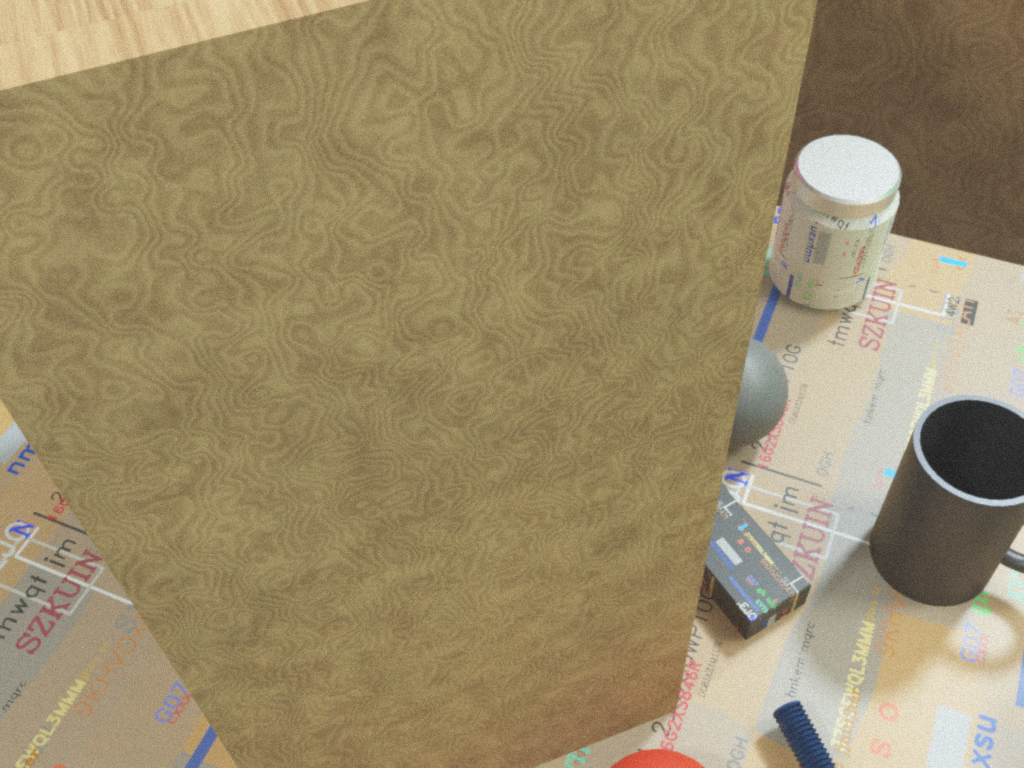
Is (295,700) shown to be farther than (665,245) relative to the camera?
Yes

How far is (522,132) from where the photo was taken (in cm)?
24.8

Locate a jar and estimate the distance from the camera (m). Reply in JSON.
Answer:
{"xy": [834, 221], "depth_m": 0.672}

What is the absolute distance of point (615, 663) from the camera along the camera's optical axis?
0.493m

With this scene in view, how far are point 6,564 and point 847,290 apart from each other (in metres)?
0.536

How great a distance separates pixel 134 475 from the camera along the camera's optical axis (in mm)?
284

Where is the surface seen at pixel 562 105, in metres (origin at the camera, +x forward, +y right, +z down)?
(0.246, 0.011, -0.062)

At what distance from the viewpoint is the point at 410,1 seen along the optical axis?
0.213m

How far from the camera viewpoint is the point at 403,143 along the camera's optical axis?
0.780 ft

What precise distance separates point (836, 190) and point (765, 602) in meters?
0.252

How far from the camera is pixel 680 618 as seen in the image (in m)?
0.482

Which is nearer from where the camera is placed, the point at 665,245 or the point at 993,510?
the point at 665,245

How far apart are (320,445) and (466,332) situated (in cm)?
5.2

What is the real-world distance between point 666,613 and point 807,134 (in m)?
0.787

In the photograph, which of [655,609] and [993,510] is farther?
[993,510]

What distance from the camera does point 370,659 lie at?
15.94 inches

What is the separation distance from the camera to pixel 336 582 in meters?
0.358

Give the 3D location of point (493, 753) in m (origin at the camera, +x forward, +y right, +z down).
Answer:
(0.518, -0.009, 0.172)
